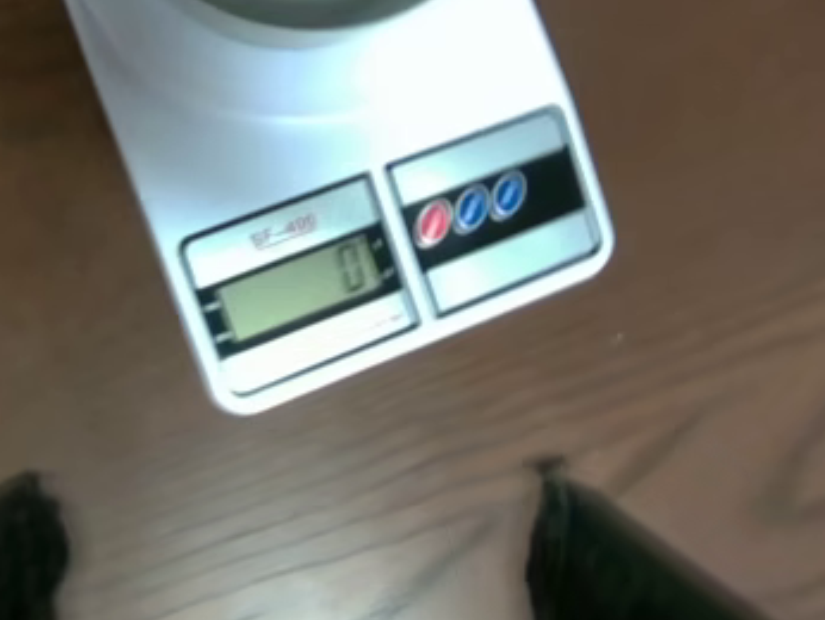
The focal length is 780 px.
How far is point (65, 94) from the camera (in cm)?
26.7
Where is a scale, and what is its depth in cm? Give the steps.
Position in the image: (358, 165)
Edges: (121, 151), (532, 2)
Size in the image = sqrt((532 - 121)^2 + (151 - 2)^2) = 437 px
Actual size: about 15.1 cm
Distance = focal length * actual size / size in the image = 780 * 15.1 / 437 = 27.0 cm
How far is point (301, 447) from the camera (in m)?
0.269
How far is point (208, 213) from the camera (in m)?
0.249
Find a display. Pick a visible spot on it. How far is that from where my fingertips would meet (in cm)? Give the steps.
Where the fingertips would meet: pixel (291, 523), depth: about 9.5 cm
Display: pixel (323, 280), depth: about 25.7 cm
Ahead = object depth - fingertip depth = 25.7 - 9.5 = 16.2 cm
Right of the fingertips: about 0.9 cm
Down from the fingertips: about -2.3 cm
Distance = sqrt(ahead^2 + right^2 + down^2) = sqrt(16.2^2 + 0.9^2 + (-2.3)^2) = 16.4 cm
